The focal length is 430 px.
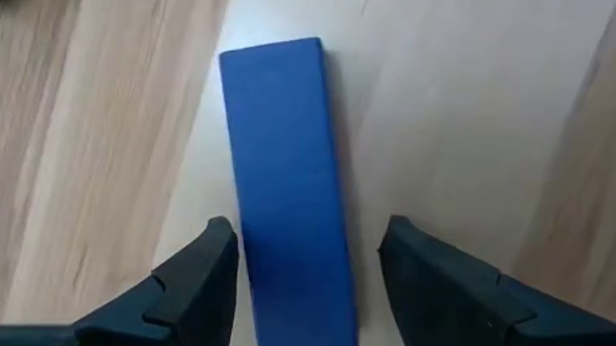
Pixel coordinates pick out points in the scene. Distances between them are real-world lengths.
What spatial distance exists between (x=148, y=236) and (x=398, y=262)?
0.07 meters

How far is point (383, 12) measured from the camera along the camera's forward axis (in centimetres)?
10.3

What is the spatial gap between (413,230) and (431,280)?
2.0 cm

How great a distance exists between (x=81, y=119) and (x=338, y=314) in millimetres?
88

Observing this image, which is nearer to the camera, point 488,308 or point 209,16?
point 488,308

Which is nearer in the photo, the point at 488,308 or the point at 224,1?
the point at 488,308

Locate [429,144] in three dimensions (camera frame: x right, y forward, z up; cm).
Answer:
(2.9, 10.6, 0.7)

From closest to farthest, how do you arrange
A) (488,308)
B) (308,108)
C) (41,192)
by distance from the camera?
(488,308)
(308,108)
(41,192)

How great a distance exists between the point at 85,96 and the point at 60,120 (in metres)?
0.01

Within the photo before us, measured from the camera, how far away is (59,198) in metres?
0.12

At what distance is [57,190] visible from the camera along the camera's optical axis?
122 mm

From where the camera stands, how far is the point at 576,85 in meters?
0.10

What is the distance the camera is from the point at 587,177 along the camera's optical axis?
0.336 feet

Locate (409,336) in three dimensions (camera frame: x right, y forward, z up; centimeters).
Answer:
(2.1, 9.1, -3.4)

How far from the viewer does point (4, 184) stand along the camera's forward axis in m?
0.12

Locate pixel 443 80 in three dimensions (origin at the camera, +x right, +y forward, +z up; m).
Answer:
(0.031, 0.104, 0.022)

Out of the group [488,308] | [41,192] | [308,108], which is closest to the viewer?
[488,308]

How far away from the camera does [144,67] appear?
0.370 ft

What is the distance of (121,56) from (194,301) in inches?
3.09

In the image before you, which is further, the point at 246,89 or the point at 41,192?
the point at 41,192

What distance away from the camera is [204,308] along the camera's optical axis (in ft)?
0.23

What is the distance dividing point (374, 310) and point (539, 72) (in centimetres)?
6.9

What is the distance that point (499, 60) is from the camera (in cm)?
10.1
